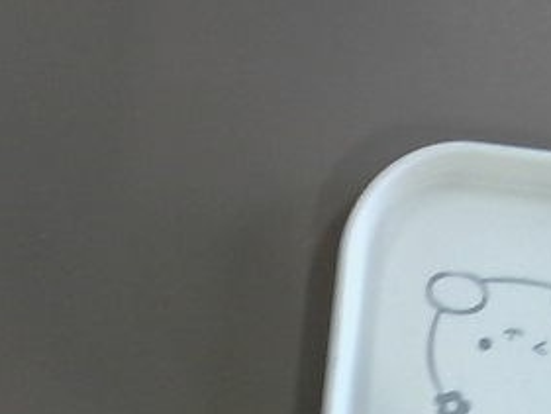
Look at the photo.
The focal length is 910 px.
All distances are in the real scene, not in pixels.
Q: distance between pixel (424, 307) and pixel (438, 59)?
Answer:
Estimated: 7.1 cm.
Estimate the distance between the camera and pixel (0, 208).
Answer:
Looks like 24.1 cm.
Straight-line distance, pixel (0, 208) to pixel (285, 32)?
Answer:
About 9.0 cm apart.
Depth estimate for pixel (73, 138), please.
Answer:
Roughly 24.6 cm from the viewpoint.
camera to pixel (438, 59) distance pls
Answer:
Around 26.5 cm.
